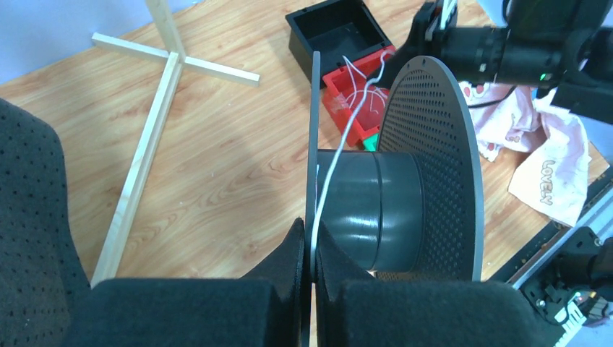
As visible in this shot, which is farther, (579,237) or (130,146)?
(579,237)

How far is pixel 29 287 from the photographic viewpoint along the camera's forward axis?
0.902 ft

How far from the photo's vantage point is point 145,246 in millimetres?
463

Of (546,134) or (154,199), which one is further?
(546,134)

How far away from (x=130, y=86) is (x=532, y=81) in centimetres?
56.3

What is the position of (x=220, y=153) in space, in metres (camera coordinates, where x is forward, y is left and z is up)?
(0.514, 0.150, 0.038)

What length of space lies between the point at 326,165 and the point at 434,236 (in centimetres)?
6.4

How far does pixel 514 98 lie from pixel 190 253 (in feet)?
2.064

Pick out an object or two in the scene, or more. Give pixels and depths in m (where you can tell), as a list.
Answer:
- spool drum (372,206): 0.164 m
- red bin (358,94)
- thin white cable (345,134)

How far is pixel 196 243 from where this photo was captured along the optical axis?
0.476 meters

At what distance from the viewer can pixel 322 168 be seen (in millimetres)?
165

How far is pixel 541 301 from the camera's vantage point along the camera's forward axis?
536 millimetres

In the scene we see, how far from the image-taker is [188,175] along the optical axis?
1.633ft

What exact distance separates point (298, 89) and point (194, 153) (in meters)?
0.214

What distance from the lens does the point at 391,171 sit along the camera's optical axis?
0.167m

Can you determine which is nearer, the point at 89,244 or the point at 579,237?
the point at 89,244

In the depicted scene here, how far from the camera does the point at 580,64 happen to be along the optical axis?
0.906ft

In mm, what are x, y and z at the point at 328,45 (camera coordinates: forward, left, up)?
(594, -31, 250)
